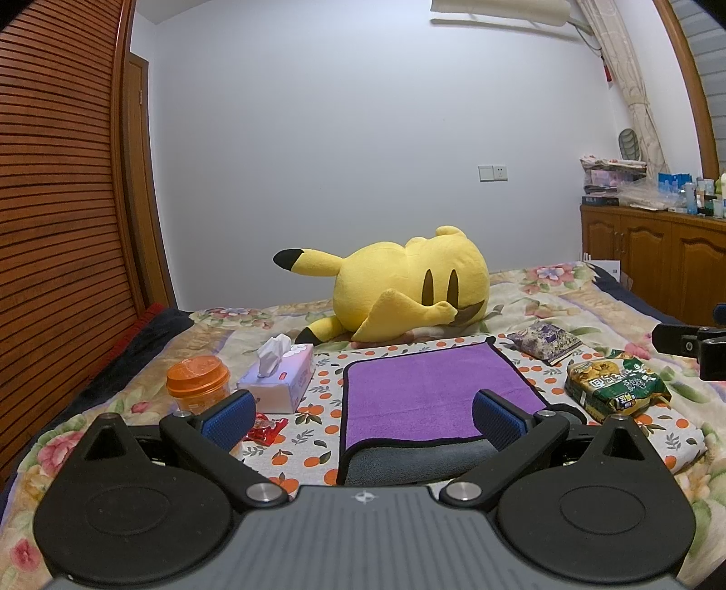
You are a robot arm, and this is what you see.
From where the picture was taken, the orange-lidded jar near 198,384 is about 14 in away.
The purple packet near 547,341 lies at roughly 22 in from the camera.
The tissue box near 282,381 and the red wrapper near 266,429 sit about 3 in from each other.
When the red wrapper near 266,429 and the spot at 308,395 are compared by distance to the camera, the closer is the red wrapper near 266,429.
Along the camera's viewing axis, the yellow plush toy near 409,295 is 30 in out.
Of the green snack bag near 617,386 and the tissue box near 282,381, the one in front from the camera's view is the green snack bag.
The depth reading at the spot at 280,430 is 18 in.
